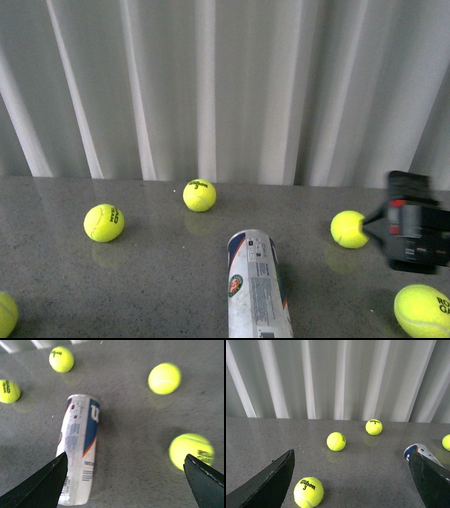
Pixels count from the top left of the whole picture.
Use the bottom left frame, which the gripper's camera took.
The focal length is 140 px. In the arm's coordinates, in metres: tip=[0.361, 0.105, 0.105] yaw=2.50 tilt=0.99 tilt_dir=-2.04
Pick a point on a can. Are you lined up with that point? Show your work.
Can: pixel (79, 445)
Spot straight below the gripper: (140, 479)
Gap right in the image: about -0.105 m
Gap up in the image: about 0.055 m
Image right, in the arm's axes = (cos(yaw), sin(yaw)) = (cos(2.50), sin(2.50)) = (-0.801, 0.598)
Image up, in the arm's axes = (-sin(yaw), cos(yaw)) = (-0.598, -0.801)
Move = gap right * image right + gap up * image up = -0.105 * (-0.801, 0.598) + 0.055 * (-0.598, -0.801) = (0.051, -0.107) m
Goal = tip + move = (0.361, 0.105) + (0.051, -0.107) = (0.412, -0.002) m
Distance to move = sqrt(0.051^2 + (-0.107)^2) = 0.119 m
Lined up (within 0.02 m)? 0.119 >= 0.02, so no
